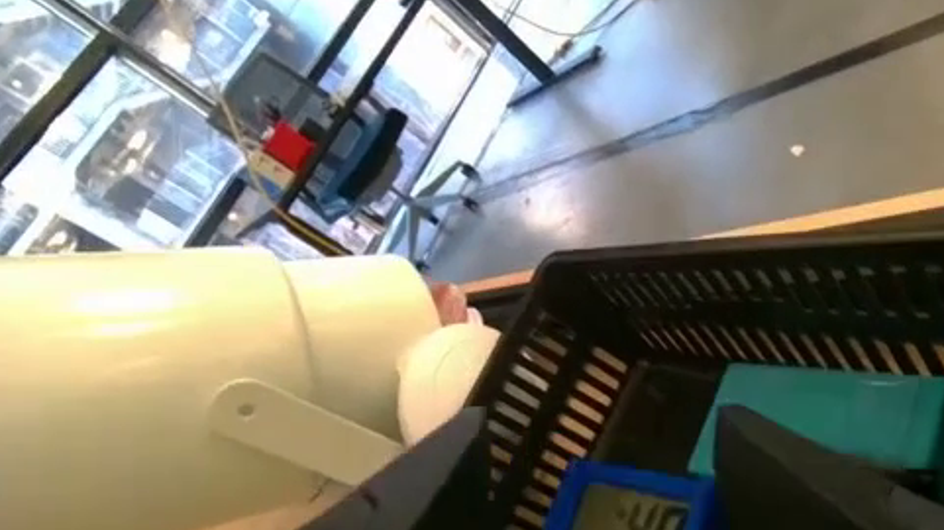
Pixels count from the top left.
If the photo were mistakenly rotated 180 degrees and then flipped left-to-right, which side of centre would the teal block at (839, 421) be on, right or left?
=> right
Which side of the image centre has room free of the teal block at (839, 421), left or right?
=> left
